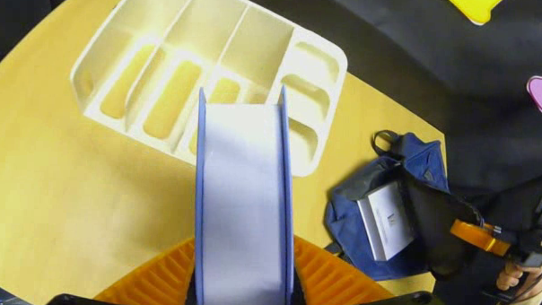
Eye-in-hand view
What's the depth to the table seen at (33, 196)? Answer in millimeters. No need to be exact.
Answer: approximately 312mm
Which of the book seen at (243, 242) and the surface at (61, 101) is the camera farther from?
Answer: the surface at (61, 101)
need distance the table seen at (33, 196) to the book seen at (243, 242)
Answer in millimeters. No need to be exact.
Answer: approximately 396mm
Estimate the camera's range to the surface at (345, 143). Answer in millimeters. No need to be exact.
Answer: approximately 630mm
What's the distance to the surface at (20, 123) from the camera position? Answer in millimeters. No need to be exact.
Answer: approximately 327mm
